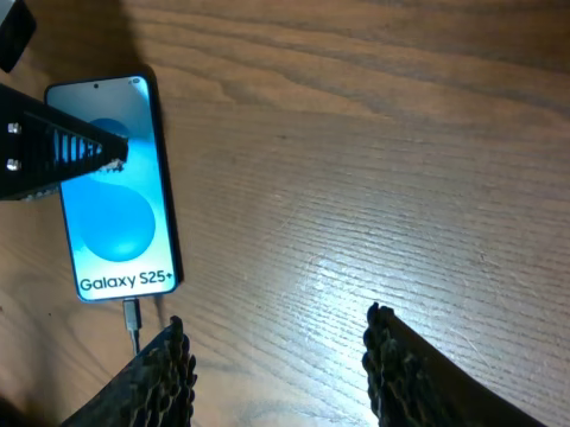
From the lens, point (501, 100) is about 7.0 in away.
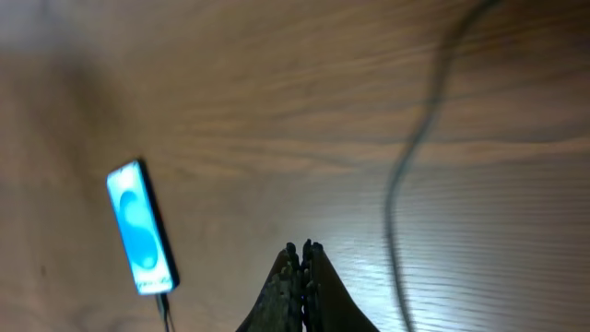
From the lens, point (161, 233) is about 13.9 in away.
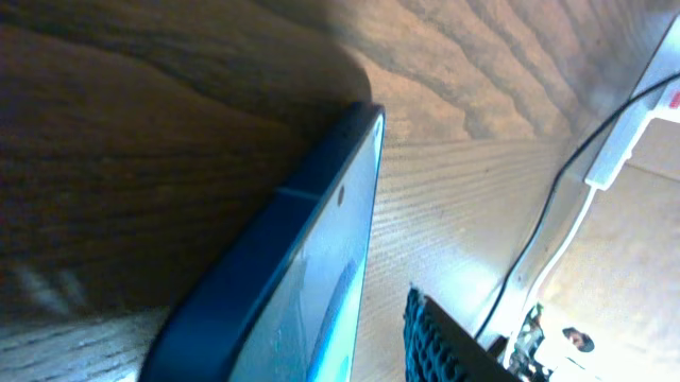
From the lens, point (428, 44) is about 3.7 in away.
